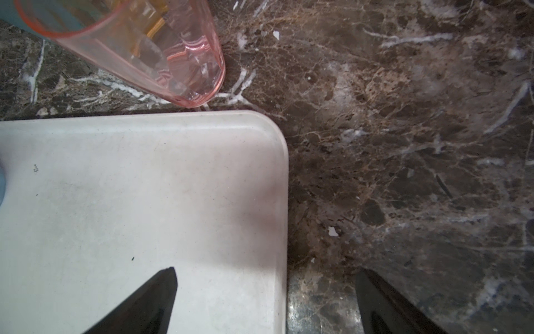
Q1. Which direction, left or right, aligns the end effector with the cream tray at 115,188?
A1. To center on the cream tray at 115,188, the arm must translate left.

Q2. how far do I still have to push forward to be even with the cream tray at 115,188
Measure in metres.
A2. The gripper's remaining advance to be level with the cream tray at 115,188 is 0.081 m.

